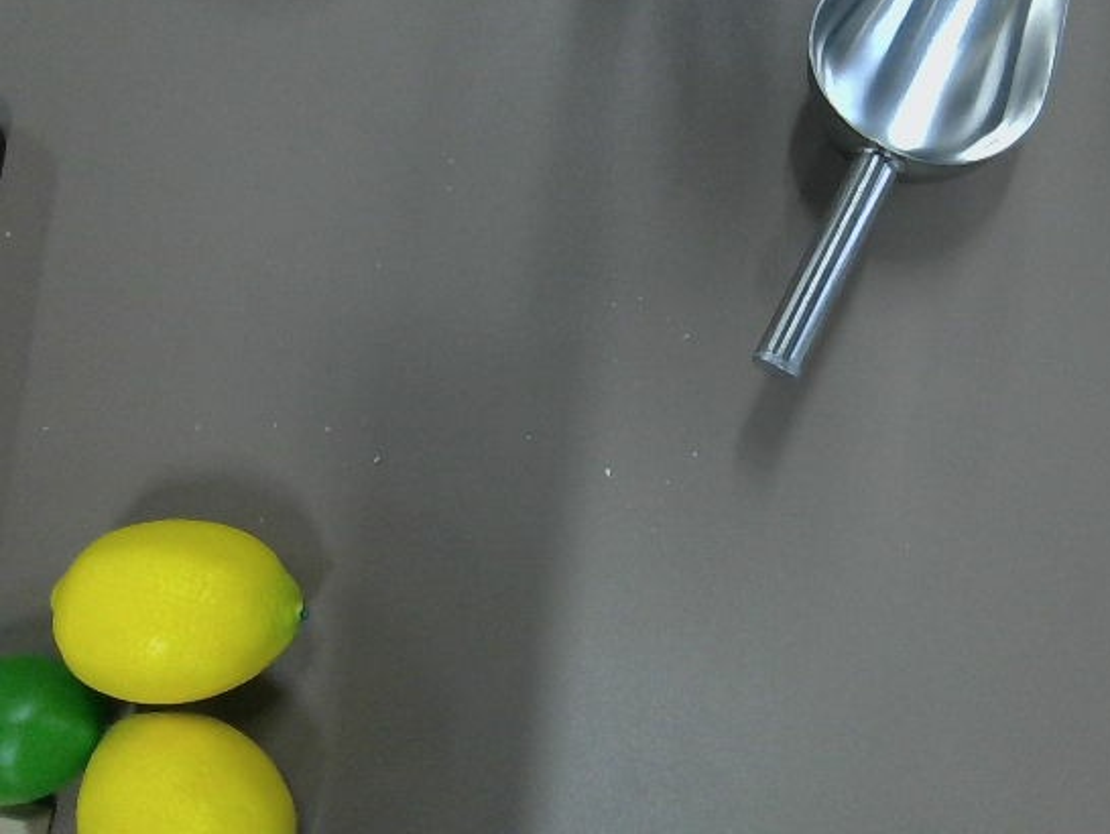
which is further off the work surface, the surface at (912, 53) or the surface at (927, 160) The surface at (927, 160).
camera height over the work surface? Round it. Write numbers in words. Forty centimetres.
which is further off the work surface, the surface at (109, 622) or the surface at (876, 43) The surface at (109, 622).
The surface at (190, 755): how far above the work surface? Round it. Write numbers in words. Five centimetres.
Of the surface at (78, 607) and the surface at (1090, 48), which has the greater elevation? The surface at (78, 607).
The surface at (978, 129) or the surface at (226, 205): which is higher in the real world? The surface at (978, 129).
